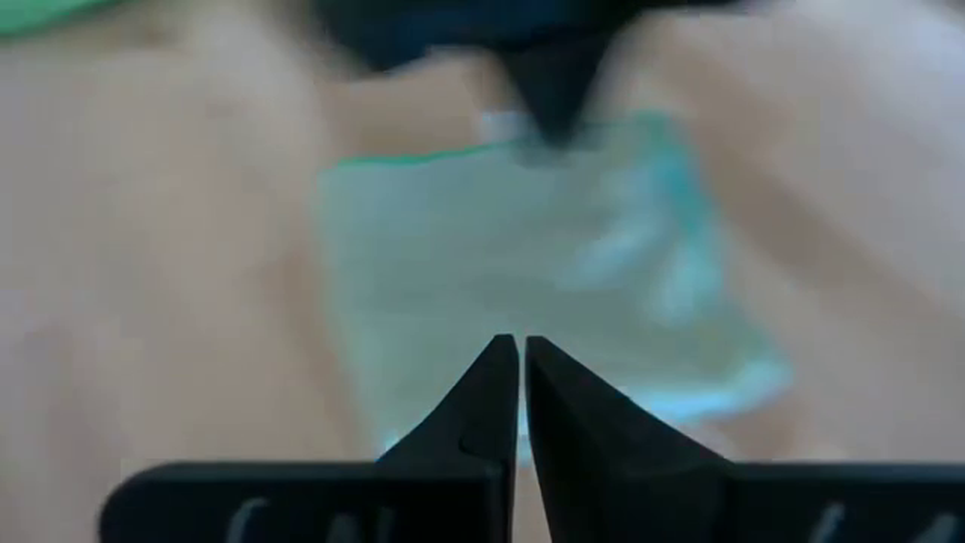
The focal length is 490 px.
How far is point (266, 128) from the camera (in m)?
0.322
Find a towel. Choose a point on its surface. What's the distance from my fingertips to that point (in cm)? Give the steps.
Where the fingertips would meet: pixel (526, 352), depth ≈ 10.9 cm
Towel: pixel (526, 258), depth ≈ 27.7 cm
Forward = object depth - fingertip depth = 27.7 - 10.9 = 16.8 cm
Right of the fingertips ≈ 1.7 cm
Down from the fingertips ≈ -2.4 cm
Distance = sqrt(forward^2 + right^2 + down^2) = sqrt(16.8^2 + 1.7^2 + (-2.4)^2) = 17.1 cm
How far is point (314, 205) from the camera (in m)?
0.297
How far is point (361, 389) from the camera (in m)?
0.250
